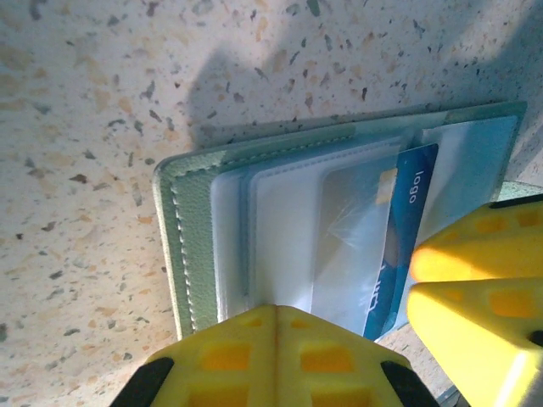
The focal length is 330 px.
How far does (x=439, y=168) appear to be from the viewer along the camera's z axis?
0.124 meters

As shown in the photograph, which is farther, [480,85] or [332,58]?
[480,85]

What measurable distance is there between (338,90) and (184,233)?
2.18 inches

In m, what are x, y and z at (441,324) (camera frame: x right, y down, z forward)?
(0.050, 0.036, 0.097)

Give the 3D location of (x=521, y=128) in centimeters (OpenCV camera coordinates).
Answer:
(12.4, -3.7, 16.2)

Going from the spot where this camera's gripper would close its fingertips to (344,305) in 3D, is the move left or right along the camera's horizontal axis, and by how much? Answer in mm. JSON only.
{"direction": "right", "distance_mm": 25}

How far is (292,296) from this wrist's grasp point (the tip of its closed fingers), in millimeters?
10

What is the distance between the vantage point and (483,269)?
115 millimetres

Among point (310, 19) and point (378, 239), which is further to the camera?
point (378, 239)

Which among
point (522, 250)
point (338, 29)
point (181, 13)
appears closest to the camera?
point (181, 13)

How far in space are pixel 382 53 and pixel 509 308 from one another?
0.259 ft

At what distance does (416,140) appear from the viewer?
11.1cm

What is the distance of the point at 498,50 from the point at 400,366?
0.412ft

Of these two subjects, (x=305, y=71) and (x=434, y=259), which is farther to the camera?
(x=434, y=259)

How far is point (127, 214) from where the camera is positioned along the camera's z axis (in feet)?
0.234

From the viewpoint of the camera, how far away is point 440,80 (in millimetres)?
112

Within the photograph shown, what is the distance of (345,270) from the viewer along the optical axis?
109 mm

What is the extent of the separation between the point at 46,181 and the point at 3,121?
0.47 inches

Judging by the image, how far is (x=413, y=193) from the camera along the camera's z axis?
0.119m

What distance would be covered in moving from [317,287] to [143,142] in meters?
0.067

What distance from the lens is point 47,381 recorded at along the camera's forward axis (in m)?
0.076

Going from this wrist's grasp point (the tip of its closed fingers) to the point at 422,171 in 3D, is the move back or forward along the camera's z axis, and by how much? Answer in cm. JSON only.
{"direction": "forward", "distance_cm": 2.4}

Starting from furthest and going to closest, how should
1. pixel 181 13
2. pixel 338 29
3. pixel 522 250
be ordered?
pixel 522 250 → pixel 338 29 → pixel 181 13

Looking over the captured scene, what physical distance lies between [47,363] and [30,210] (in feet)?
0.125

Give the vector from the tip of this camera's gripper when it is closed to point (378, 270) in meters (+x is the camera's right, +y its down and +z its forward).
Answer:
(0.038, -0.009, 0.028)

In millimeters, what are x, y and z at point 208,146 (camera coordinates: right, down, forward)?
(-14, -13, 75)

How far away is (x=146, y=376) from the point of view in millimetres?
58
